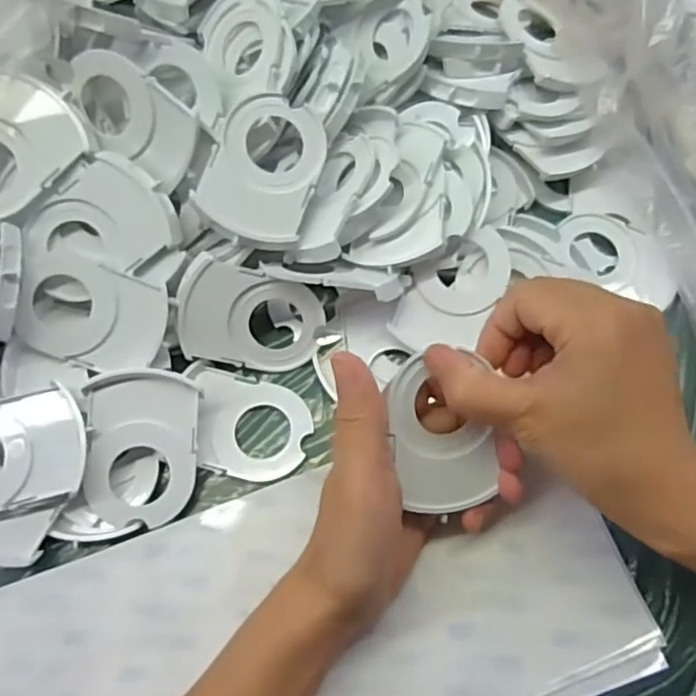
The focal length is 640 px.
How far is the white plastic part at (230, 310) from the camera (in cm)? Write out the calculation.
Opposite edges: (176, 301), (317, 347)
True size ≈ 8.1 cm
Size in the image = sqrt((317 - 176)^2 + (347 - 301)^2) = 148 px
Distance from the camera = focal length * true size / size in the image = 640 * 8.1 / 148 = 35.0 cm
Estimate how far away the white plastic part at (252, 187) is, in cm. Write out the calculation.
Opposite edges: (304, 107), (243, 239)
True size ≈ 7.6 cm
Size in the image = sqrt((304 - 243)^2 + (239 - 107)^2) = 145 px
Distance from the camera = focal length * true size / size in the image = 640 * 7.6 / 145 = 33.5 cm
